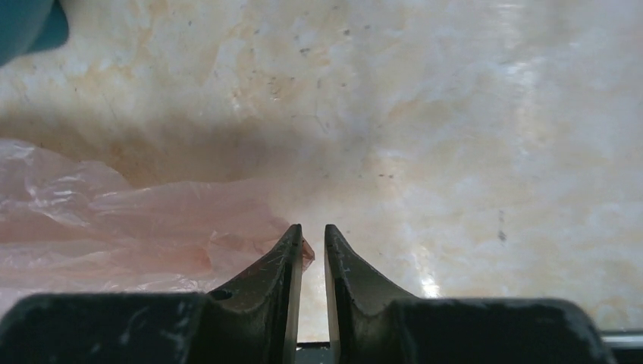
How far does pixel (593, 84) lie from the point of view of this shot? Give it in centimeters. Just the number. 14.7
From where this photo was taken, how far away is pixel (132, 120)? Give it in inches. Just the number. 8.7
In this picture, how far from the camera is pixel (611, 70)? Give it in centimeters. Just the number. 14.3
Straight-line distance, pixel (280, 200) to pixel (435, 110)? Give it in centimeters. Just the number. 11.3
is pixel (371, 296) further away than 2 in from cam Yes
